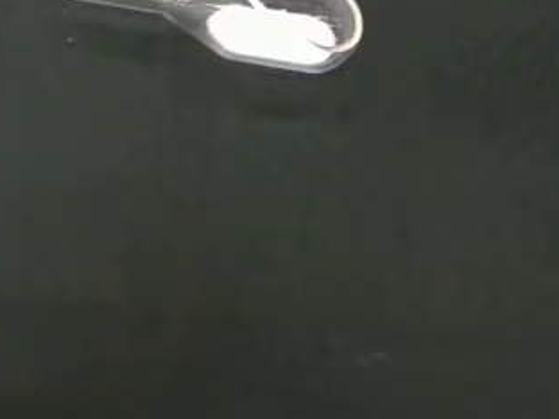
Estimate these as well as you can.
**Question:** i need the depth for the weighing funnel at column 262, row 20
(in metres) A rough figure will do. Use a full sentence.
**Answer:** The distance between the lens and the weighing funnel at column 262, row 20 is 0.39 metres.

**Question:** distance from camera to point column 266, row 45? (in metres) A rough figure will do. Use a full sentence.
**Answer:** In camera coordinates, point column 266, row 45 has a depth of 0.39 metres.

**Question:** From the viewpoint of this shot, is point column 135, row 40 under 0.2 metres away?
**Answer:** no

**Question:** What's the distance between point column 484, row 190 and point column 158, row 391? (in metres) A rough figure will do. Use a full sentence.
**Answer:** Going straight from point column 484, row 190 to point column 158, row 391 covers 0.13 metres.

